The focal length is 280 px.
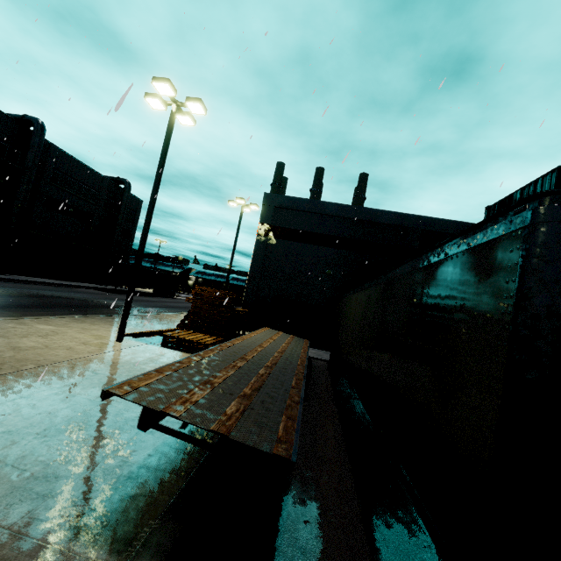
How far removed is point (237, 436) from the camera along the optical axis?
282 centimetres

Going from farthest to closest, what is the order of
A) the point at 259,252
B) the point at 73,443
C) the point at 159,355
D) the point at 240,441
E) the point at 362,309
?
the point at 259,252, the point at 159,355, the point at 362,309, the point at 73,443, the point at 240,441

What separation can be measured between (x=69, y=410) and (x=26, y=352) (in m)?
3.93

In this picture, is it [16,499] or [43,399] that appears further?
[43,399]

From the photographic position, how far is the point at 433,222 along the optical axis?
20.4 metres

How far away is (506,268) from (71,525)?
4.81 meters

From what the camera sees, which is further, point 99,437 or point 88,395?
point 88,395

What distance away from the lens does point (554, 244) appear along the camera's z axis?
1857 millimetres

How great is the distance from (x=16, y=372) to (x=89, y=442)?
11.7 ft

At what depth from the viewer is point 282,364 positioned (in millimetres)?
6570

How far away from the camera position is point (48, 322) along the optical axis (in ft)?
38.3

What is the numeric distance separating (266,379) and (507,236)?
405 centimetres

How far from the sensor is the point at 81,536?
2844 mm

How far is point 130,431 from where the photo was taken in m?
4.89

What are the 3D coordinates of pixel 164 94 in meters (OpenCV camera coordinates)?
(-4.50, -7.22, 10.88)

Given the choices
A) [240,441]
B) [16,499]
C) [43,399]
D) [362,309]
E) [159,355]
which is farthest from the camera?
[159,355]

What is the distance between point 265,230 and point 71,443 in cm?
1882

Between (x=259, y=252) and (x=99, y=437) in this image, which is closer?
(x=99, y=437)

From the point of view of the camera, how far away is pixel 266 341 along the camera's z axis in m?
8.98

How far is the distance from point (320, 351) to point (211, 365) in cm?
1586

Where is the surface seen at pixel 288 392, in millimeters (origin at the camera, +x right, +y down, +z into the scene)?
(139, 1863, 4676)

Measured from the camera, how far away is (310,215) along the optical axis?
71.5 ft

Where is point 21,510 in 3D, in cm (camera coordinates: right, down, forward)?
(-277, 246, 300)
